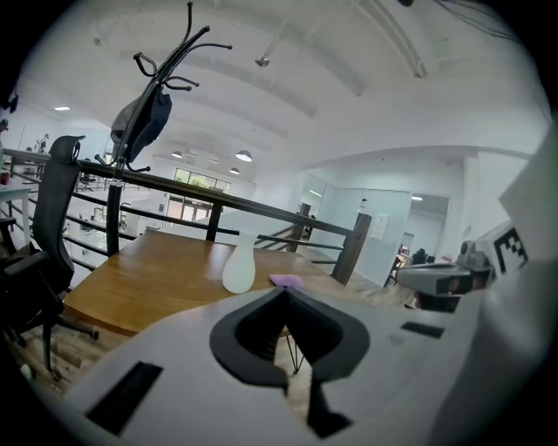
By what amount is the spot at pixel (221,132) deeper than the spot at pixel (347,156)?
(a) 1.04 metres
(b) 2.22 metres
(b)
If you stretched a string from the cloth at (287,281) straight to the pot at (240,267), how long would it be?
(a) 0.94 metres
(b) 0.58 metres
(c) 0.36 metres
(d) 0.22 metres
(d)
Estimate how far from the lens the pot at (240,267) is.
(a) 0.38 metres
(b) 0.81 metres
(c) 0.26 metres
(d) 0.55 metres
(a)
please estimate depth for the cloth at (287,281)
(a) 0.51 metres
(b) 0.83 metres
(a)
If I'm looking through this camera, how far away is the spot at pixel (330,254)?
(a) 6.37 metres
(b) 9.91 metres
(c) 15.40 metres
(d) 4.10 metres
(d)
quick q: the spot at pixel (345,193) under 7 metres from the cam?
(a) No
(b) Yes
(b)
